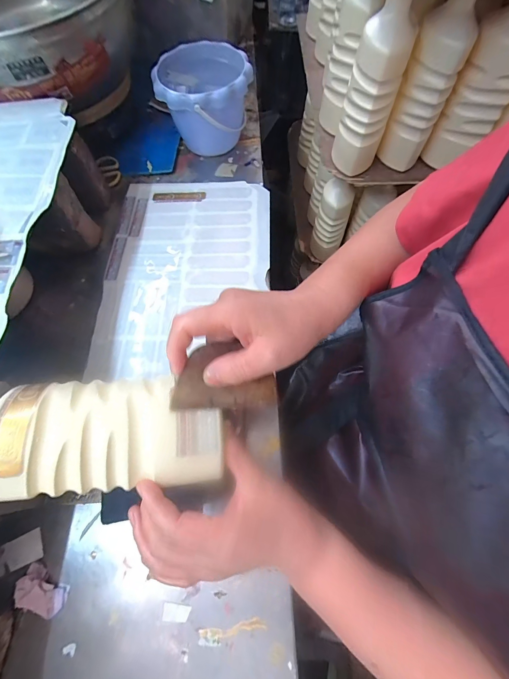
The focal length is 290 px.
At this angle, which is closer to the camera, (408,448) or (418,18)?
(408,448)

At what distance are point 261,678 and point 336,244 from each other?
73.6 centimetres

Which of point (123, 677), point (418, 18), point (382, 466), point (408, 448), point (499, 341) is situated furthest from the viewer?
point (418, 18)

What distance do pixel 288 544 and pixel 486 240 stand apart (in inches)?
10.03

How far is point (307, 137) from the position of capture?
867 mm

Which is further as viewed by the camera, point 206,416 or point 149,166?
point 149,166

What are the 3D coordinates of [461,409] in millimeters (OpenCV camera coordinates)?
(133, 44, 188)

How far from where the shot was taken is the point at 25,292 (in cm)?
44.1

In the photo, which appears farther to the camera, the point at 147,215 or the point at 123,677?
the point at 147,215

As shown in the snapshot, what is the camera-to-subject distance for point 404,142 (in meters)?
0.481

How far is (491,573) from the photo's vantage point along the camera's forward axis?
17.8 centimetres

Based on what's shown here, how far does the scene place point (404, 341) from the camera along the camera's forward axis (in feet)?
0.730

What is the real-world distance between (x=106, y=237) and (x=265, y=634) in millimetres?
565

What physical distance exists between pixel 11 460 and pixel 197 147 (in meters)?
0.564

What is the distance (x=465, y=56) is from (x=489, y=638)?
606mm

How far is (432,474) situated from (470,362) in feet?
0.270

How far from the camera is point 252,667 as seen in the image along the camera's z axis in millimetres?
284

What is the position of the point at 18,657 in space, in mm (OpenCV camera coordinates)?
(-239, 322, 297)

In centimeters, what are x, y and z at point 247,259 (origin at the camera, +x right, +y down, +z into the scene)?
(-1.1, -12.5, 45.9)

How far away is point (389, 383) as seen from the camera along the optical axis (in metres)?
0.236

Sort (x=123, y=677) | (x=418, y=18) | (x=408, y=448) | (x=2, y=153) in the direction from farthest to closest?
1. (x=418, y=18)
2. (x=2, y=153)
3. (x=123, y=677)
4. (x=408, y=448)

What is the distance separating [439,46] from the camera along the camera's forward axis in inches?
14.59

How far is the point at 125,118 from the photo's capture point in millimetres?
577
